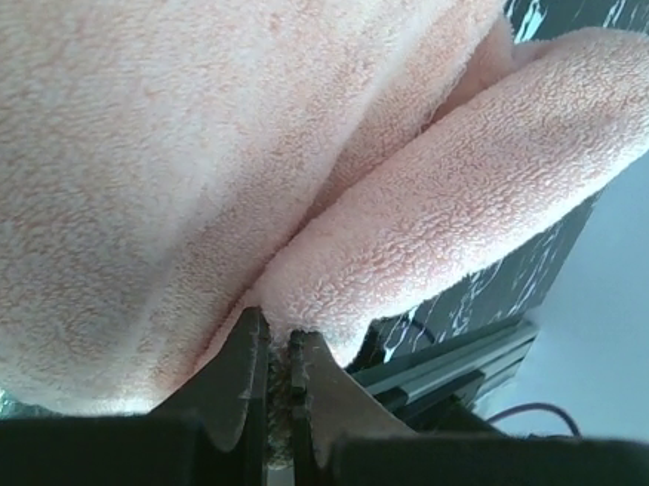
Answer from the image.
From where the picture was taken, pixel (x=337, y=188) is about 16.9cm away.
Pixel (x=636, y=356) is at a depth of 68.3cm.
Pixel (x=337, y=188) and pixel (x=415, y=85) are 3.8cm apart.
